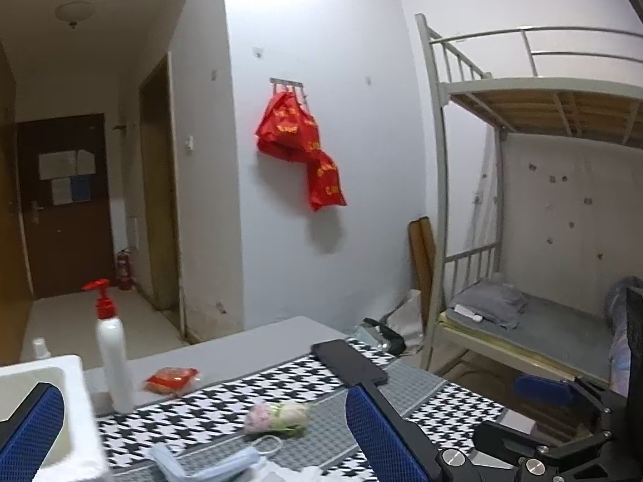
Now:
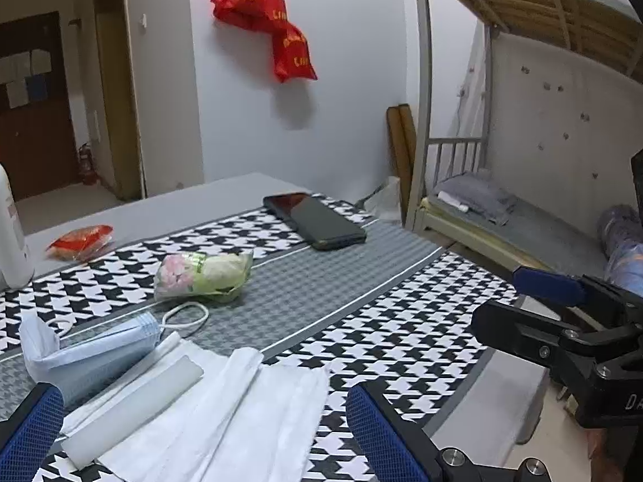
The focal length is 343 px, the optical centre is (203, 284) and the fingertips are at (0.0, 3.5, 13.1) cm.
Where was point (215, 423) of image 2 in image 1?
out of view
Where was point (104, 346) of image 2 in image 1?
[224, 469]
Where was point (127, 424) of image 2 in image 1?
out of view
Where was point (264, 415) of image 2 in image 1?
out of view
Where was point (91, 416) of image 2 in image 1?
out of view
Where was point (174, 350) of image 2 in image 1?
[263, 467]
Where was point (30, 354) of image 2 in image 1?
[177, 473]
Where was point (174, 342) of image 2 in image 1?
[262, 463]
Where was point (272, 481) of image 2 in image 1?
out of view
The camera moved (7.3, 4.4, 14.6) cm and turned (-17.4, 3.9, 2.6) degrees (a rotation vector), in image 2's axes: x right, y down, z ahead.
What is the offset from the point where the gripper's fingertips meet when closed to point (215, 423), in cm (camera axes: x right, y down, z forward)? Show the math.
Same point in image 1: out of view, so can't triangulate
Depth ~ 20.3 cm
Right of the camera ~ 0.8 cm
Down from the camera ~ 8.7 cm
From the fingertips = (right, down, depth) - fingertips = (0.8, 8.7, 20.3) - (0.0, 3.5, 13.1) = (0.8, 5.2, 7.2) cm
Between the fingers? no
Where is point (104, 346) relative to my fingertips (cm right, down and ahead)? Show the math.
Same point in image 1: (224, 469)
Lens distortion: too large to triangulate
Depth ~ 21.3 cm
Right of the camera ~ -6.4 cm
Down from the camera ~ 4.0 cm
From the fingertips = (right, down, depth) - fingertips = (-6.4, 4.0, 21.3) - (0.0, 3.5, 13.1) = (-6.4, 0.5, 8.2) cm
Between the fingers? no
